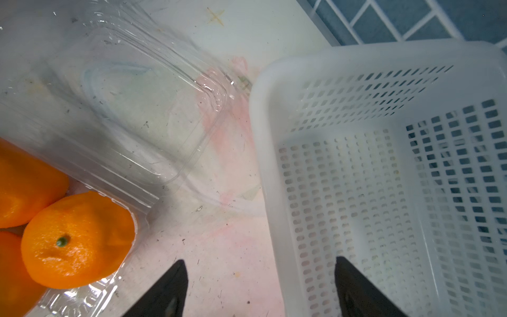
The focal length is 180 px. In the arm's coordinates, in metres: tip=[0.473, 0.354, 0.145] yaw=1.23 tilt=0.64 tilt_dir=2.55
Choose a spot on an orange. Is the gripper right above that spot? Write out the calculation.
Orange: pixel (74, 238)
Going straight down, the gripper lands at: (236, 223)
Offset right in the picture ≈ -0.134 m
Offset up in the picture ≈ 0.000 m
Picture right, in the arm's axes = (cos(yaw), sin(yaw)) = (cos(1.23), sin(1.23)) = (0.334, 0.942)
Picture up, in the arm's axes = (-sin(yaw), cos(yaw)) = (-0.942, 0.334)
Move = offset right · picture right + offset up · picture up = -0.134 · (0.334, 0.942) + 0.000 · (-0.942, 0.334) = (-0.045, -0.126) m
Target = tip + move = (0.473, 0.354) + (-0.045, -0.126) = (0.428, 0.228) m
Length of the move = √((-0.045)² + (-0.126)²) = 0.134 m
Lined up (within 0.02 m)? 0.134 ≥ 0.02, so no
